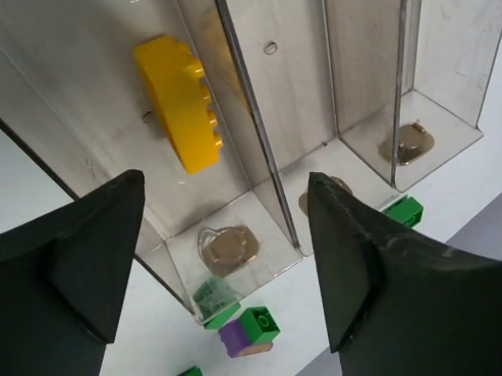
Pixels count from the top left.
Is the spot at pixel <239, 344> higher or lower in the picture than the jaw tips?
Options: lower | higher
lower
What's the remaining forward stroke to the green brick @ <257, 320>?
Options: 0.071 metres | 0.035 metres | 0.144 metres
0.035 metres
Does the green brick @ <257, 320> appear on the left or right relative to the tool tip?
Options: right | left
right
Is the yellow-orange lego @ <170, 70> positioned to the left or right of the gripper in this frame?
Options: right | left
left
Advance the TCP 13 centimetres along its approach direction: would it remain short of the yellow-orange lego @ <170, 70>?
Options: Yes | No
No
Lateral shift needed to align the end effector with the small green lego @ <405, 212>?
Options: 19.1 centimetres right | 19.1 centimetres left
19.1 centimetres right
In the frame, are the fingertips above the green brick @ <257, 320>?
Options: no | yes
yes
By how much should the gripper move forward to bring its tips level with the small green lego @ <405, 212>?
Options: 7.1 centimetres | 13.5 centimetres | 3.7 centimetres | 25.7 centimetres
13.5 centimetres
